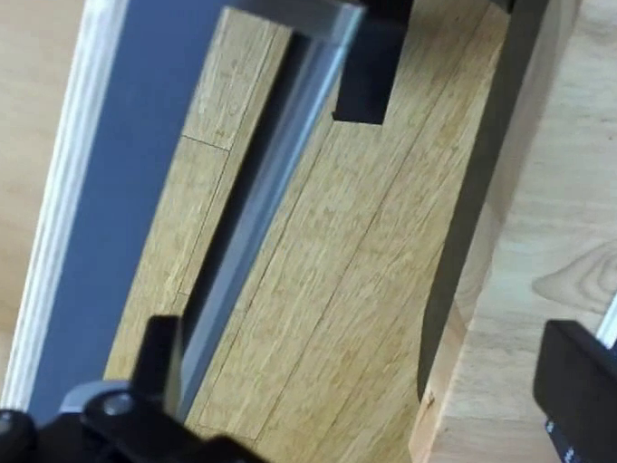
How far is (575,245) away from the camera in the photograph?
34.5 centimetres

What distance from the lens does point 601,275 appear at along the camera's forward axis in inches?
13.97

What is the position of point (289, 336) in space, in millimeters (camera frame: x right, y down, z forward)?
(-38, 203, 1278)

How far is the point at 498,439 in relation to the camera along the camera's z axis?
0.406 meters

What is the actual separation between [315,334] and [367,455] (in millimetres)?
357

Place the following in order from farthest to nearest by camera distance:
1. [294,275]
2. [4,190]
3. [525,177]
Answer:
[294,275], [525,177], [4,190]

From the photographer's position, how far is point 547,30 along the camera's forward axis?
0.317 meters

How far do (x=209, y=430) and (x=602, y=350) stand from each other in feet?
4.368

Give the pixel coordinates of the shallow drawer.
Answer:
[54,219]

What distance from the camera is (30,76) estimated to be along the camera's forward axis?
0.271 metres

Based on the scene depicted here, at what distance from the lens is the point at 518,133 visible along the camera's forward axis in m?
0.333

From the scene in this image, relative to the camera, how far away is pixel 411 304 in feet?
4.144

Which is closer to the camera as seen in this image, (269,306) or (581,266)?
(581,266)

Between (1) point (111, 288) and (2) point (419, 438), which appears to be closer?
(1) point (111, 288)

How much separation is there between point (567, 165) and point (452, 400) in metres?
0.148

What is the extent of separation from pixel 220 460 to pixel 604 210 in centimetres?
29.3

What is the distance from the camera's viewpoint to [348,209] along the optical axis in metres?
1.153

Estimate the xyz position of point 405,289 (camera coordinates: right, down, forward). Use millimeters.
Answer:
(174, 107, 1245)
